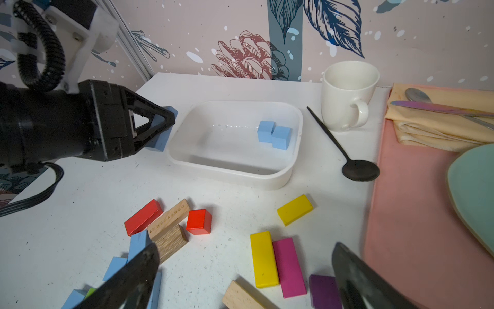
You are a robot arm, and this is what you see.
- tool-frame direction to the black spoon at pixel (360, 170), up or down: down
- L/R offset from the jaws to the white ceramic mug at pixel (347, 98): 16.0 cm to the right
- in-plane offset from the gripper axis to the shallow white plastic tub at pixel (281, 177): 5.0 cm to the right, 5.5 cm down
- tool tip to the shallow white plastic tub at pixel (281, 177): 16.8 cm
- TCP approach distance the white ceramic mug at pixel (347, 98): 22.0 cm
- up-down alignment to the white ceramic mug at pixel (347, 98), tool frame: 3.7 cm up
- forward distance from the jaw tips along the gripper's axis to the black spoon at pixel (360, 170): 17.3 cm
